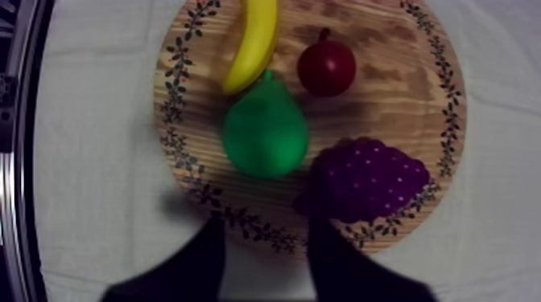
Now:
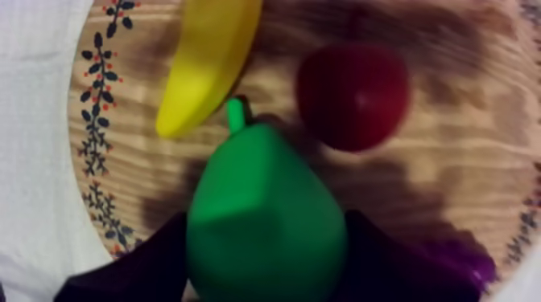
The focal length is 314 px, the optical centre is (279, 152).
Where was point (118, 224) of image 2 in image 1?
[187, 156]
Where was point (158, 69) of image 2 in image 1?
[218, 60]
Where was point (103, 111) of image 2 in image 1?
[182, 82]
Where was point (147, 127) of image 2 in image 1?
[212, 92]
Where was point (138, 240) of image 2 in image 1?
[201, 166]
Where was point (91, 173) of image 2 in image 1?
[169, 122]
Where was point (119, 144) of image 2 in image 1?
[192, 103]
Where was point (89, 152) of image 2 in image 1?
[169, 108]
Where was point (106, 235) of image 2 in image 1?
[176, 166]
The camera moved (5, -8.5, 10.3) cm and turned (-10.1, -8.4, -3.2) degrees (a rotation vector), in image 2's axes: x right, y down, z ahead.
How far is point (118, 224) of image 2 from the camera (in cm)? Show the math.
Match in image 1: (187, 156)
Lens distortion: too large to triangulate
Estimated depth ≈ 15.3 cm
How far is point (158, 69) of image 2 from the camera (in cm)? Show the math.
Match in image 1: (218, 60)
Lens distortion: too large to triangulate
Estimated depth ≈ 14.2 cm
